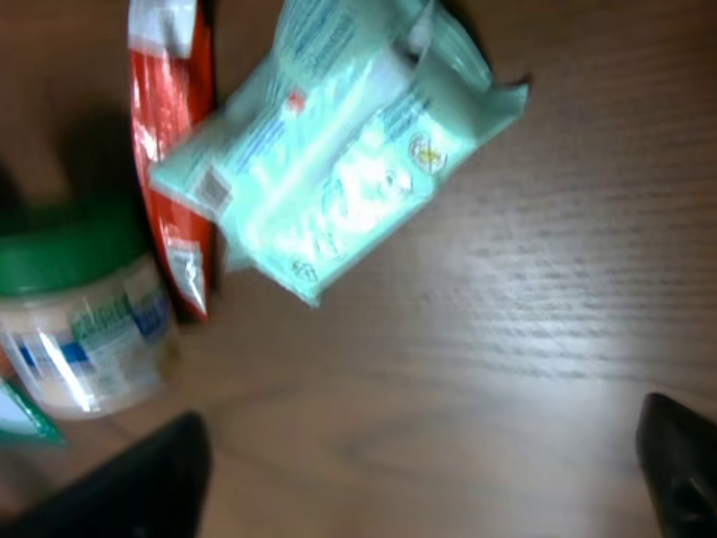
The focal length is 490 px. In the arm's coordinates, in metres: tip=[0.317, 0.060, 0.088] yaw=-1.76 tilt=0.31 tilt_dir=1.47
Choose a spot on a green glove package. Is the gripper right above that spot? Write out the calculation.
Green glove package: pixel (368, 105)
Spot straight below the gripper: (495, 247)
Gap right in the image ≈ -0.036 m
Gap up in the image ≈ 0.053 m
Image right, in the arm's axes = (cos(yaw), sin(yaw)) = (cos(-1.76), sin(-1.76)) = (-0.188, -0.982)
Image up, in the arm's axes = (-sin(yaw), cos(yaw)) = (0.982, -0.188)
Move = gap right × image right + gap up × image up = -0.036 × (-0.188, -0.982) + 0.053 × (0.982, -0.188) = (0.059, 0.025) m
New position = tip + move = (0.317, 0.060) + (0.059, 0.025) = (0.376, 0.085) m
Distance to move = √(0.059² + 0.025²) = 0.064 m
Lined up (within 0.02 m)? 0.064 ≥ 0.02, so no
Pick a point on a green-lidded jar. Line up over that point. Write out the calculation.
Green-lidded jar: pixel (56, 262)
Spot straight below the gripper: (495, 247)
Gap right in the image ≈ -0.156 m
Gap up in the image ≈ -0.005 m
Image right, in the arm's axes = (cos(yaw), sin(yaw)) = (cos(-1.76), sin(-1.76)) = (-0.188, -0.982)
Image up, in the arm's axes = (-sin(yaw), cos(yaw)) = (0.982, -0.188)
Move = gap right × image right + gap up × image up = -0.156 × (-0.188, -0.982) + (-0.005) × (0.982, -0.188) = (0.024, 0.154) m
New position = tip + move = (0.317, 0.060) + (0.024, 0.154) = (0.341, 0.214) m
Distance to move = √(0.024² + 0.154²) = 0.156 m
Lined up before the move (within 0.02 m)? 0.156 ≥ 0.02, so no
